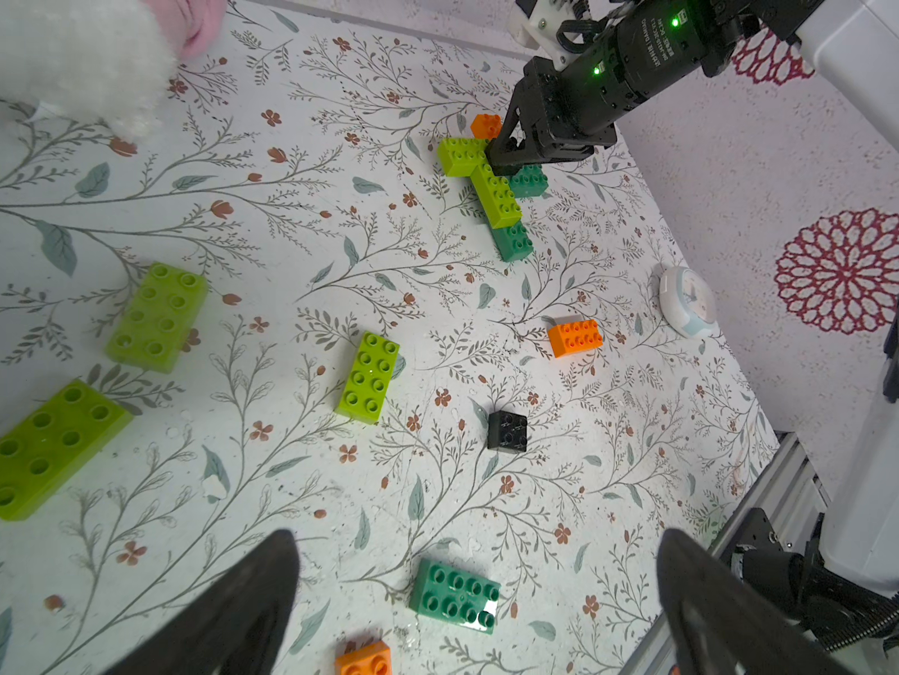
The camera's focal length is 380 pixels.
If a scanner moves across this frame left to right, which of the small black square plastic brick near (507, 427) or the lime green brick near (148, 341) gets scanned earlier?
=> The lime green brick.
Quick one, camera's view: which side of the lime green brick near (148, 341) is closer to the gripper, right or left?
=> Right.
